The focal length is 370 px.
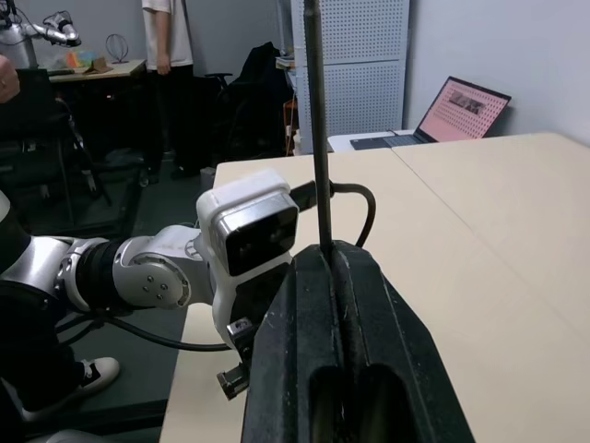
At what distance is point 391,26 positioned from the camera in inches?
48.67

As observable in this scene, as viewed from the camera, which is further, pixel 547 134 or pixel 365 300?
pixel 547 134

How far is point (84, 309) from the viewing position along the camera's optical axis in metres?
0.285

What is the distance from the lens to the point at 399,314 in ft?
0.221

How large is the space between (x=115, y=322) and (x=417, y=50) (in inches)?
50.88

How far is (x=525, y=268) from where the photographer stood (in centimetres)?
41.9

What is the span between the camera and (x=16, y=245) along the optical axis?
0.909 feet

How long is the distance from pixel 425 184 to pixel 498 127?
46.4cm

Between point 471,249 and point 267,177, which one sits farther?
point 471,249

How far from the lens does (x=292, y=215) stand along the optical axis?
185 millimetres

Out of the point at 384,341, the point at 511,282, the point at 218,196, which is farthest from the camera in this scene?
the point at 511,282

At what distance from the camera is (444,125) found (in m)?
1.014

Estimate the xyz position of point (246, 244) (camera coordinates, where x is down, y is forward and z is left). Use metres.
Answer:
(0.010, 0.179, 0.022)

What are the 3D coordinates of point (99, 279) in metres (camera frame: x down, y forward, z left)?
(0.042, 0.275, 0.147)

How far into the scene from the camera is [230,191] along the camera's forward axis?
18.5cm

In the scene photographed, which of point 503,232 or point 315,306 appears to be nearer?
point 315,306

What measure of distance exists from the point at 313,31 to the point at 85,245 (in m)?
0.283

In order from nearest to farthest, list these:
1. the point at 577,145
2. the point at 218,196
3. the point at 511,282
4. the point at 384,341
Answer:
1. the point at 384,341
2. the point at 218,196
3. the point at 511,282
4. the point at 577,145

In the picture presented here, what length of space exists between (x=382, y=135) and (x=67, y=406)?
127.6 centimetres

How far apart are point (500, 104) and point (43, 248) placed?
96.8cm

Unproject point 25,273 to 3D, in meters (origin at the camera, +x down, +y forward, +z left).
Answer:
(0.038, 0.275, 0.204)

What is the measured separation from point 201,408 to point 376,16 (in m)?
1.308

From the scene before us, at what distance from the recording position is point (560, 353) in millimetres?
321
